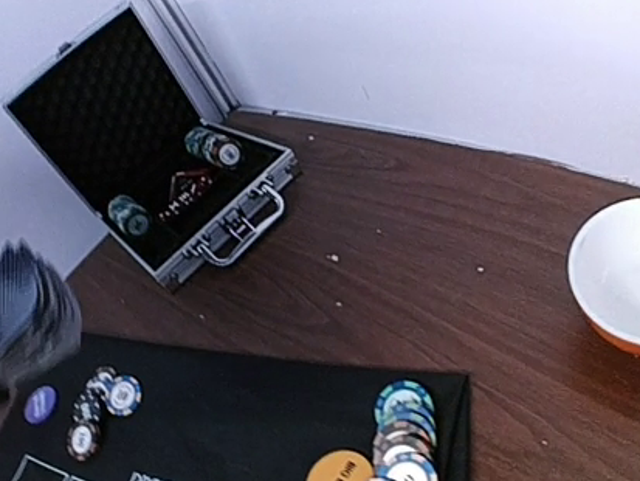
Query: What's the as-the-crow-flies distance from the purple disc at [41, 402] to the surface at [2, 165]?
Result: approx. 332mm
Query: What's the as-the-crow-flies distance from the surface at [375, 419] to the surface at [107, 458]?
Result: approx. 246mm
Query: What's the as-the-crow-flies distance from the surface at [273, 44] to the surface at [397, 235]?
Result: approx. 325mm
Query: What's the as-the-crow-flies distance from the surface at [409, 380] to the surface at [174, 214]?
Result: approx. 375mm
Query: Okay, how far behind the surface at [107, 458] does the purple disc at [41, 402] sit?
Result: approx. 79mm
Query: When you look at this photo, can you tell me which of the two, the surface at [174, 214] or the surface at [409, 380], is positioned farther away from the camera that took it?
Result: the surface at [174, 214]
